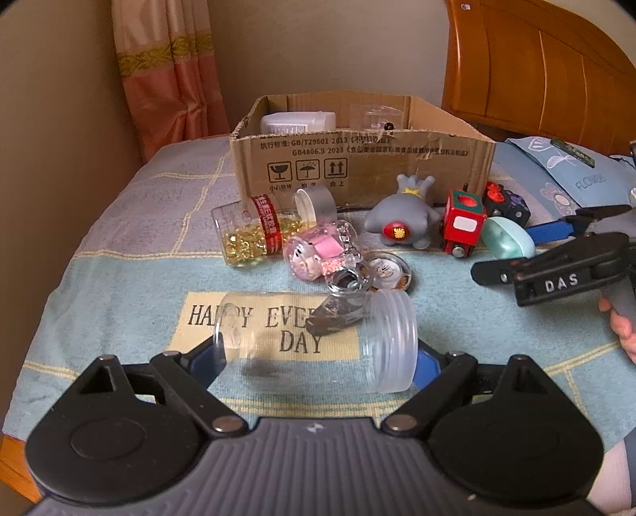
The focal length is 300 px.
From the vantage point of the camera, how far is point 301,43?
73.7 cm

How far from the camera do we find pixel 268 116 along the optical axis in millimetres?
338

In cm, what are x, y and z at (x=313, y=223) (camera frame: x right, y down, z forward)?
(-0.1, -3.3, 22.5)

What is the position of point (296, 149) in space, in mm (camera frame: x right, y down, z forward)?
(-15, -98, 235)

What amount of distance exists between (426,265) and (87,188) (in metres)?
0.63

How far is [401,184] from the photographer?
24.7cm

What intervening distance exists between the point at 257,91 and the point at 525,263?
3.124 feet

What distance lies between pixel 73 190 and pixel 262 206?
1.622ft

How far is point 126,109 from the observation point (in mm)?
550

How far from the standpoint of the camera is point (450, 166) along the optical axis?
252 millimetres

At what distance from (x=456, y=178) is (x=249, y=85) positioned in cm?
83.7

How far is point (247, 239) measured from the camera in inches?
8.31

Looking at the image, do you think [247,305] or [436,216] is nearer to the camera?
[247,305]

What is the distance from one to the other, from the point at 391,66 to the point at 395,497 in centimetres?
106.0

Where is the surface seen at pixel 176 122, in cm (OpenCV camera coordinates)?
(-33.0, -34.7, 59.3)

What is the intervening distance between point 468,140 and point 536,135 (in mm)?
867

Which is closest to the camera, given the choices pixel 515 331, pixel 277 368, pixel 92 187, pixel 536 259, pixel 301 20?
pixel 277 368

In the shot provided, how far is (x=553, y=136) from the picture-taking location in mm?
733

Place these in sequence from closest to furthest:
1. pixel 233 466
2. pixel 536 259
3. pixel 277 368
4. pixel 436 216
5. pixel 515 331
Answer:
pixel 233 466, pixel 277 368, pixel 536 259, pixel 515 331, pixel 436 216

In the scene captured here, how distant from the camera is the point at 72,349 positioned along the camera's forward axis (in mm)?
160

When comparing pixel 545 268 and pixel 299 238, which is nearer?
pixel 545 268

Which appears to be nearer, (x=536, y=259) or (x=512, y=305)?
(x=536, y=259)

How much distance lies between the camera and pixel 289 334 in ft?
0.40
